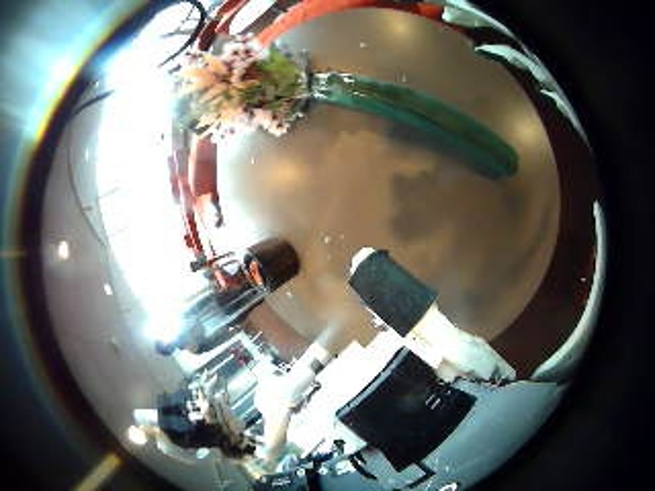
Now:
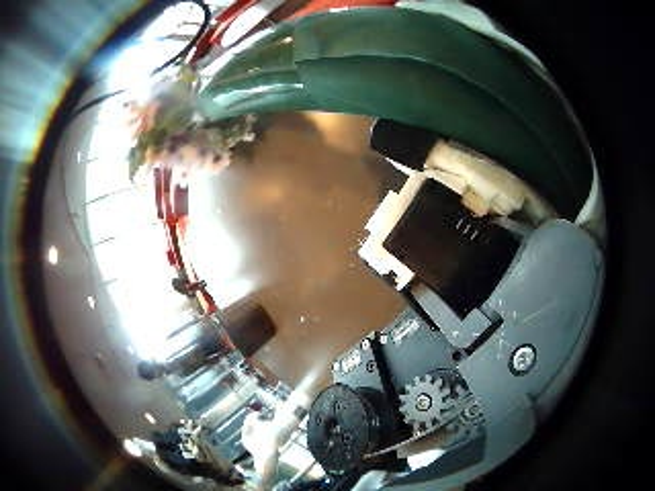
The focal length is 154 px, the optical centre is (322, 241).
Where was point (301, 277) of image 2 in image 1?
[329, 193]
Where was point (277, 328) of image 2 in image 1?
[302, 260]
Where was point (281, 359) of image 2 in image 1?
[303, 300]
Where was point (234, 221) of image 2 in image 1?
[268, 164]
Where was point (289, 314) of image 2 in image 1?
[316, 237]
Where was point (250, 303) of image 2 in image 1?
[279, 239]
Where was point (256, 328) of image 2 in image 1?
[284, 258]
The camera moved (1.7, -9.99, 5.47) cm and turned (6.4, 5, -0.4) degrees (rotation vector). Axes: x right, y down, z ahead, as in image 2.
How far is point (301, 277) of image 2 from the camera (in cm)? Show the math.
In image 1: (329, 193)
Lens distortion: small
With the camera's turn undone = (329, 193) rotated by (-6.4, -5, 0.4) degrees = (316, 211)
Shift in y = 211 - 277 = -66 px
Pixels from centre = 211 - 241 = -30 px
Depth = (focal length * move down - pixels from centre * move ahead) / shift = (154 * (-9.99) - (-30) * 5.47) / (-66) = (-1538.46 - (-164.1)) / (-66) = -1374.36 / (-66) = 20.8 cm
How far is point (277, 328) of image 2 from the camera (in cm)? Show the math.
In image 1: (302, 260)
Lens distortion: too large to triangulate
Depth ~ 29.1 cm
